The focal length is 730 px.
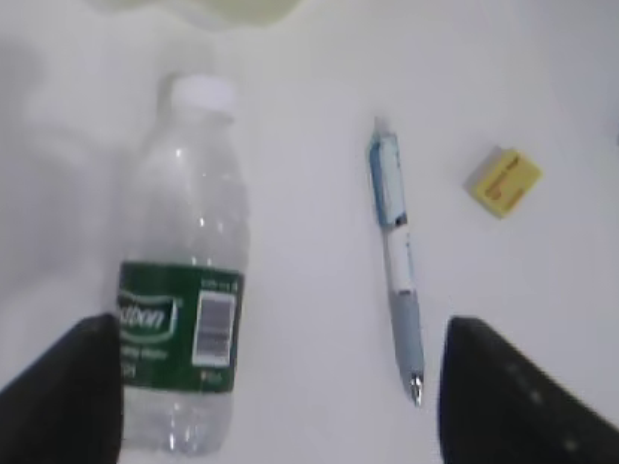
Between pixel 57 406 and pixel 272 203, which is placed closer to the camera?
pixel 57 406

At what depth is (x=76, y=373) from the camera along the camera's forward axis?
0.097 meters

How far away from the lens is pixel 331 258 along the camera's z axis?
37.7 centimetres

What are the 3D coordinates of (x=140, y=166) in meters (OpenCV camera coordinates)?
(-0.087, -0.034, 0.372)

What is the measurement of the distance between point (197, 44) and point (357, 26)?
0.288ft

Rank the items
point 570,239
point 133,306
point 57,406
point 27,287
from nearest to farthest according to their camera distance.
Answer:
point 57,406
point 133,306
point 27,287
point 570,239

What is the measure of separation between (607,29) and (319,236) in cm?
19.7

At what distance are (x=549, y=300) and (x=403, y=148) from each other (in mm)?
106

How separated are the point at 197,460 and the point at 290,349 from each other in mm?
67

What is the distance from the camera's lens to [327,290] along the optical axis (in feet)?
1.229

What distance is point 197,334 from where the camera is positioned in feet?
1.030

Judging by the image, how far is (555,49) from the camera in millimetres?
404

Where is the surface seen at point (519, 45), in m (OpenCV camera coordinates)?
(0.114, -0.102, 0.403)

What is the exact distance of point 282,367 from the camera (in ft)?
1.204

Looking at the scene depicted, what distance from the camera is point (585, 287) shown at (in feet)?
1.272

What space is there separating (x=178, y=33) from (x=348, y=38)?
0.092 metres

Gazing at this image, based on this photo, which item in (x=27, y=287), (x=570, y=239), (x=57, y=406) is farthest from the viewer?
(x=570, y=239)

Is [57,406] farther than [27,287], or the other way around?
[27,287]

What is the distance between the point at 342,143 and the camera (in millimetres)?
386

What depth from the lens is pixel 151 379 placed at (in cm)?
30.9

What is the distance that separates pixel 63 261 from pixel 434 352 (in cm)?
19.1

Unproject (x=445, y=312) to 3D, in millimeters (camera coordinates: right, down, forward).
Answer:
(68, 40, 379)

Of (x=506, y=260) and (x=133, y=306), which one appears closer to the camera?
(x=133, y=306)
